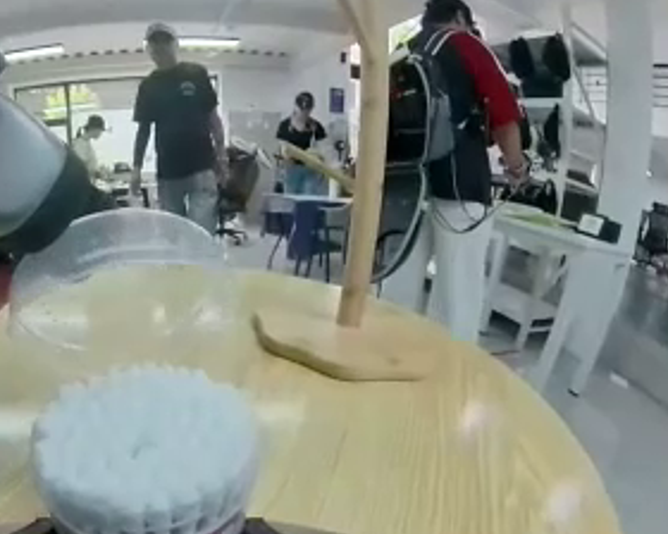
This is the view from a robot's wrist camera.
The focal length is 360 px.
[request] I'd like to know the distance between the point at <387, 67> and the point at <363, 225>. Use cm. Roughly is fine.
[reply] 12
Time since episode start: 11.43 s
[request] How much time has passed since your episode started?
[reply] 11.43 s
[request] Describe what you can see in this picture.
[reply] A round wooden table holds a wooden stand and a tub packed with white cotton-like tips next to a clear plastic piece, with several people, desks and chairs in a bright workshop-like room behind it.
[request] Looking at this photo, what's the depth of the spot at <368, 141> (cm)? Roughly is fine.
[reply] 29
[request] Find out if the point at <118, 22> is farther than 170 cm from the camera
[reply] yes
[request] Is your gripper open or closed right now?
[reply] Can't tell from this view
